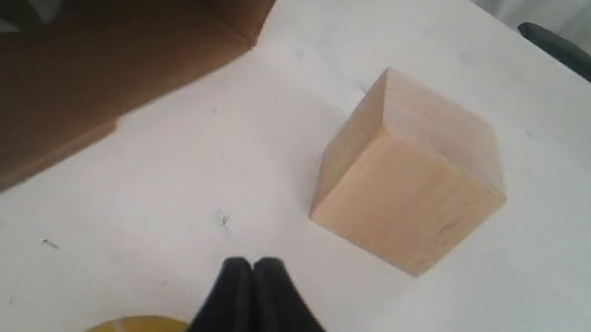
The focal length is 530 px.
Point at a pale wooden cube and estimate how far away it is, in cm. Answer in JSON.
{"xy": [410, 180], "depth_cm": 21.7}
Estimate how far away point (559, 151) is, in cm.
42.4
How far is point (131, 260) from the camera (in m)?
0.190
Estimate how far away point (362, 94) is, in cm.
35.1
